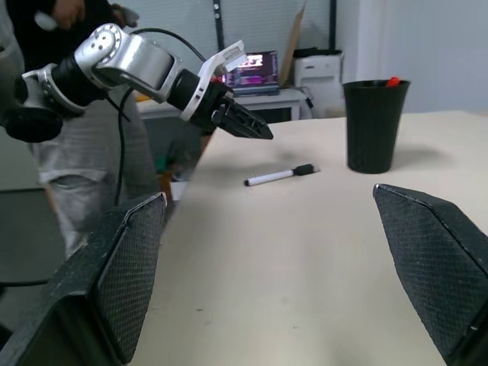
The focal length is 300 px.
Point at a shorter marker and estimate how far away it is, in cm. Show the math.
Position in the image: (306, 169)
Edges: (245, 185), (316, 167)
Size in pixels = √((316 − 245)² + (185 − 167)²) = 73 px
Real size ≈ 10.5 cm
Depth = focal length × real size ÷ size in pixels = 300 × 10.5 ÷ 73 = 43.2 cm
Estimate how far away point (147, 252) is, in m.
0.080
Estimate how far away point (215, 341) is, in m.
0.186
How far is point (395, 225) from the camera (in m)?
0.089
